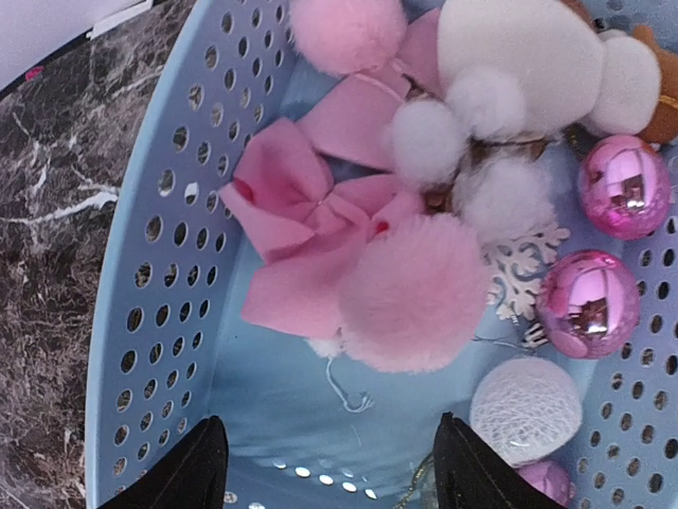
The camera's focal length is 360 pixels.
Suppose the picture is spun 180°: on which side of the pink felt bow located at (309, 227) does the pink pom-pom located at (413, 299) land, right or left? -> Left.
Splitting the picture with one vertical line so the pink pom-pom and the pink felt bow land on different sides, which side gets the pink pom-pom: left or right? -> Right.
